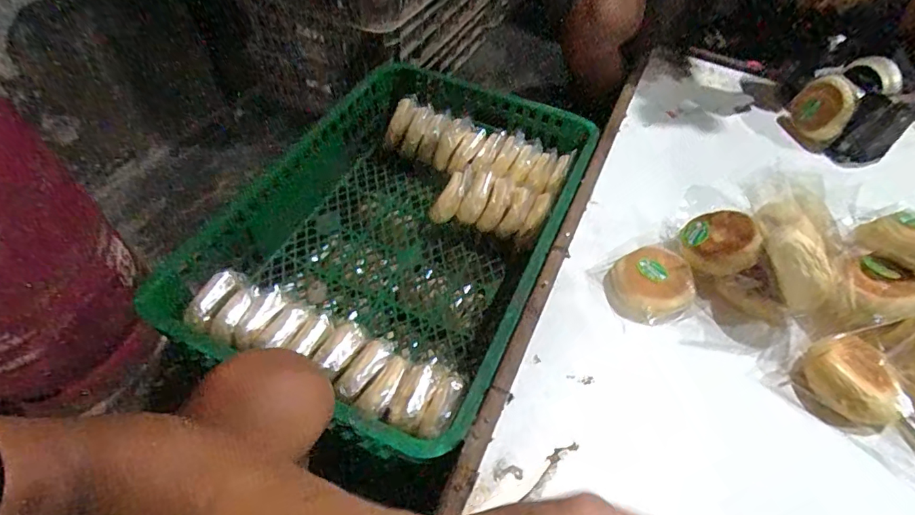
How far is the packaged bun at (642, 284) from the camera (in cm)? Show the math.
Endpoints: (602, 284), (695, 284)
Actual size: about 11.2 cm
Size in the image = 695 - 602 = 93 px
Focal length: about 490 px
Distance = focal length * actual size / size in the image = 490 * 11.2 / 93 = 59.0 cm
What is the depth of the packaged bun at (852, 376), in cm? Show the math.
Endpoints: (809, 347), (908, 413)
Actual size: about 12.7 cm
Size in the image = sqrt((908 - 809)^2 + (413 - 347)^2) = 119 px
Distance = focal length * actual size / size in the image = 490 * 12.7 / 119 = 52.3 cm
